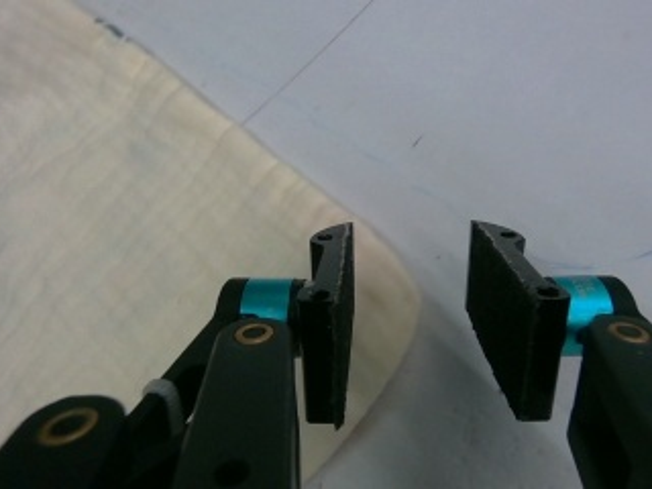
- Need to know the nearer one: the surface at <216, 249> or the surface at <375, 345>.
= surface at <375, 345>
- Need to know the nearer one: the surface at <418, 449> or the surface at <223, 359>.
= surface at <223, 359>
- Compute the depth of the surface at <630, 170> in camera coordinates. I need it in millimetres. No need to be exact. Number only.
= 114
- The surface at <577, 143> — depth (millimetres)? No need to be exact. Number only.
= 121
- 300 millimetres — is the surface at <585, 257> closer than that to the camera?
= yep
